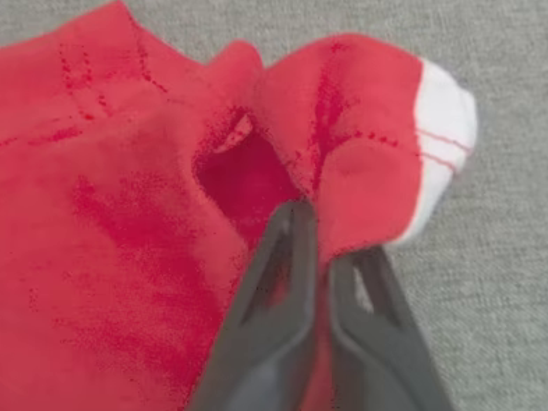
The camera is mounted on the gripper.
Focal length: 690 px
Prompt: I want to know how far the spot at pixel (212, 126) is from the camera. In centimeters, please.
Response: Roughly 13.4 cm.

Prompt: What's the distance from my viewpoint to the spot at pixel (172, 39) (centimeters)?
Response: Roughly 18.1 cm.

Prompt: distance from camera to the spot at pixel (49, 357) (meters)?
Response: Roughly 0.137 m.

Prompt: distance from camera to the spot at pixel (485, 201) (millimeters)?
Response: Roughly 160 mm.

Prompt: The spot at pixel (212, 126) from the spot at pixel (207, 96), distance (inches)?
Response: Roughly 0.3 in.

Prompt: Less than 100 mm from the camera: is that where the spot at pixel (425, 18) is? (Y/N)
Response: N.

